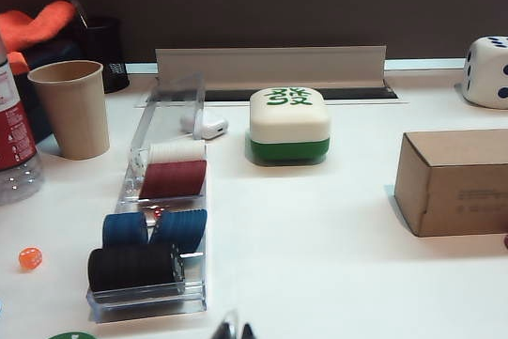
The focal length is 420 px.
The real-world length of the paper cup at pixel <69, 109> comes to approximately 11.1 cm.
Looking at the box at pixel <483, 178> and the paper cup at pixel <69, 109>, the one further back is the paper cup.
